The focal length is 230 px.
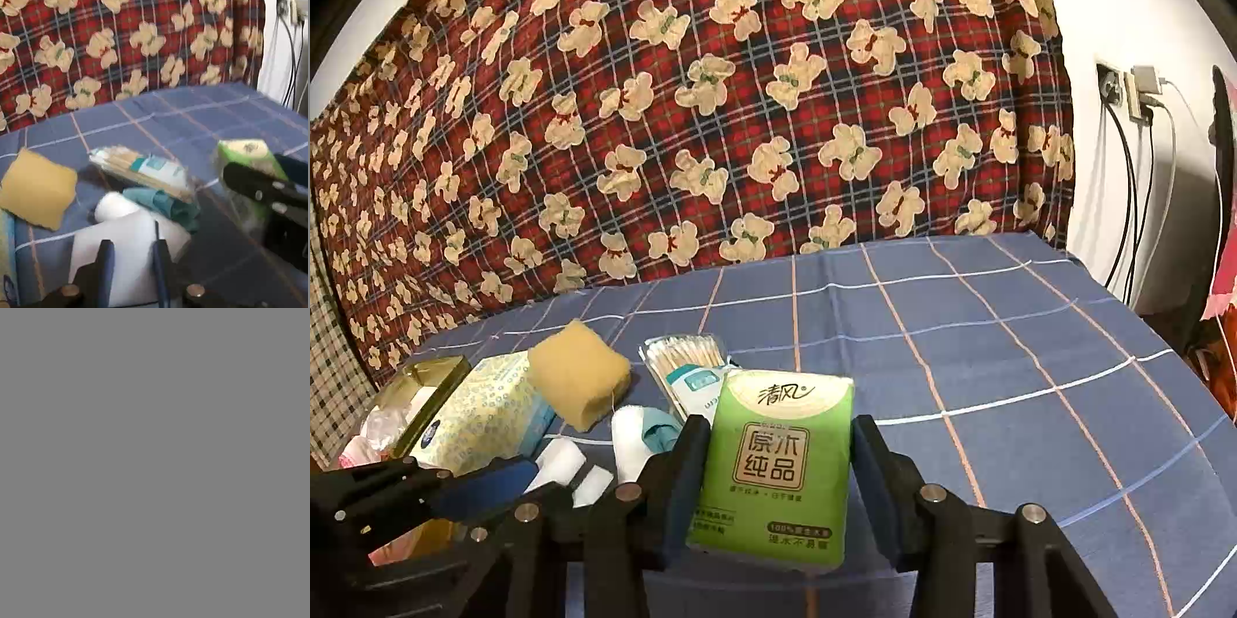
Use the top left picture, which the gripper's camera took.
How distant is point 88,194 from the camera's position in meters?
0.229

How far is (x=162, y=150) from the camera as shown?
0.300 m

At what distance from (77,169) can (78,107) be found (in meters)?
0.208

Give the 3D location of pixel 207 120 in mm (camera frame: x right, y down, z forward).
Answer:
(89, -57, 376)

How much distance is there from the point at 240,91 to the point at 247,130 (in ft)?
0.666

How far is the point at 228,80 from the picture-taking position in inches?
22.75

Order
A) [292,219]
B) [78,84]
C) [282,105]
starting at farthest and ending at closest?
[282,105] → [78,84] → [292,219]

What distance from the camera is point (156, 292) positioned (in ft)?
0.300

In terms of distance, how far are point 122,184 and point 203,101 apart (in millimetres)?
282

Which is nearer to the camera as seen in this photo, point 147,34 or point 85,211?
point 85,211

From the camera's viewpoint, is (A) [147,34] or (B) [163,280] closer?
(B) [163,280]

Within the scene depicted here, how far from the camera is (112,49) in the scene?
1.330 feet

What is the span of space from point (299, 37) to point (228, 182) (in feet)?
2.591

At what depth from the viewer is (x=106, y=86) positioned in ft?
1.443

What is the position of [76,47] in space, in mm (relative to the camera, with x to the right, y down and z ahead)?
(-135, -198, 370)

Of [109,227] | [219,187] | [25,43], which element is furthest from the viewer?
[25,43]

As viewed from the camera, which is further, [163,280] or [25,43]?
[25,43]

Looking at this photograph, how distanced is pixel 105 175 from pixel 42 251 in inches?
4.52

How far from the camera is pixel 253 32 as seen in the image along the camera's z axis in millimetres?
489

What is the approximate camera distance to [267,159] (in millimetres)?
159

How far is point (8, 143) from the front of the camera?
0.331 meters

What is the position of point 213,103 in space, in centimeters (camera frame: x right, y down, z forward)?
(11.9, -10.3, 44.3)

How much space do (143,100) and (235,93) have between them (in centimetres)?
21.9
